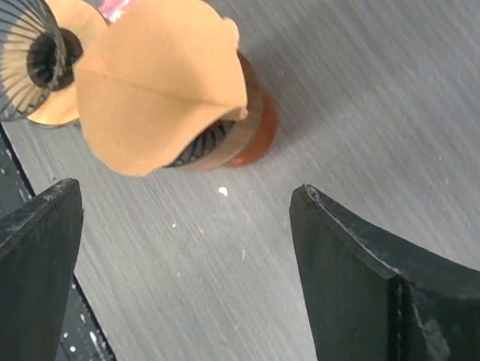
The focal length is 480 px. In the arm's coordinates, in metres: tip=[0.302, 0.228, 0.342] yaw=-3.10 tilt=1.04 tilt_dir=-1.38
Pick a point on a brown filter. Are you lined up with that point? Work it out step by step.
Brown filter: pixel (160, 81)
Going straight down, the gripper lands at: (275, 202)
Offset right in the picture ≈ -0.063 m
Offset up in the picture ≈ 0.083 m
Picture right, in the arm's axes = (cos(yaw), sin(yaw)) = (cos(-3.10), sin(-3.10)) = (-0.999, -0.042)
Picture up, in the arm's axes = (-sin(yaw), cos(yaw)) = (0.042, -0.999)
Move = offset right · picture right + offset up · picture up = -0.063 · (-0.999, -0.042) + 0.083 · (0.042, -0.999) = (0.066, -0.080) m
New position = tip + move = (0.302, 0.228) + (0.066, -0.080) = (0.368, 0.148) m
Length of the move = √(0.066² + (-0.080)²) = 0.104 m
Lined up (within 0.02 m)? 0.104 ≥ 0.02, so no
